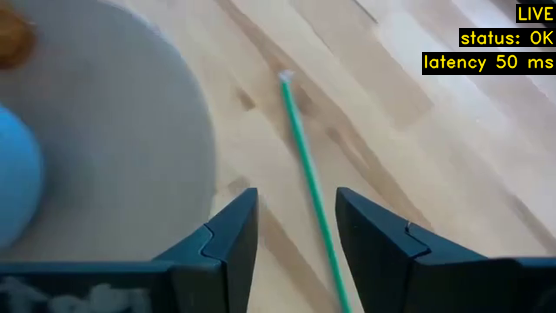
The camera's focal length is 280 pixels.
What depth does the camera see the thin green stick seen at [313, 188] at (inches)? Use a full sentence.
The camera sees the thin green stick seen at [313, 188] at a depth of 9.4 inches.
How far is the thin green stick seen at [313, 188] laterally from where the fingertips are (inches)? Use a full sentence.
The lateral move that lines the hand up with the thin green stick seen at [313, 188] is 0.8 inches right.
